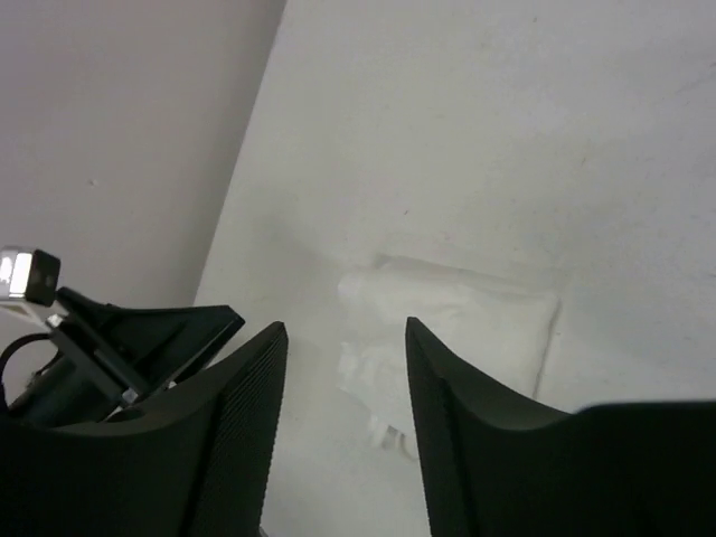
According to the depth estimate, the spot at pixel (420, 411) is 11.8 cm from the camera.
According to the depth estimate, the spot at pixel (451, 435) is 7.6 cm from the camera.
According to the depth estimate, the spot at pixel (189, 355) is 31.1 cm from the camera.
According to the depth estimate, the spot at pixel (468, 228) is 32.9 cm from the camera.
